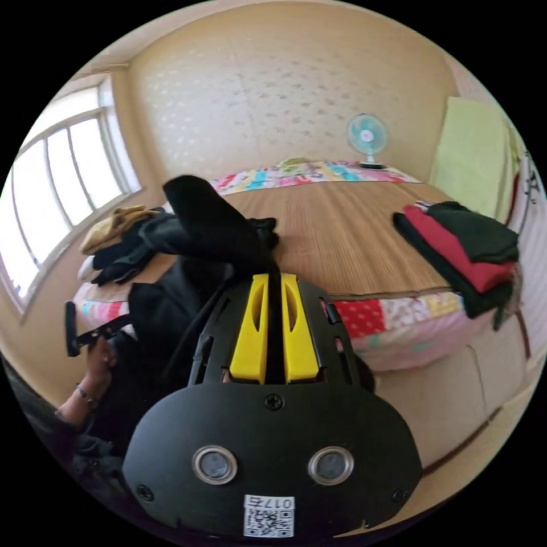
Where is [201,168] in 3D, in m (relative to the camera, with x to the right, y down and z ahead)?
(-0.812, -1.256, 1.444)

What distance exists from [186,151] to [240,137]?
662mm

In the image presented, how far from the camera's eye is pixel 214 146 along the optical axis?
4.150ft

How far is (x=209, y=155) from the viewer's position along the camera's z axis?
1.339 m

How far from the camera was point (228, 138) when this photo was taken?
3.936ft

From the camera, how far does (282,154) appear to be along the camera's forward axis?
1276 millimetres

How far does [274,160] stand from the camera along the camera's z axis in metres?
1.329

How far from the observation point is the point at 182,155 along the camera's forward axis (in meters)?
1.329

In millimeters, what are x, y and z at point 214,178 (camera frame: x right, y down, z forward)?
(-671, -1148, 1526)

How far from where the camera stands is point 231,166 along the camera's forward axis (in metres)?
1.421

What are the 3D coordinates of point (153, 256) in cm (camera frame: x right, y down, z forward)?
(-49.8, -9.7, 54.8)

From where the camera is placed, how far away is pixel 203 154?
4.341 ft

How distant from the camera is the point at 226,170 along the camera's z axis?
1.455 m
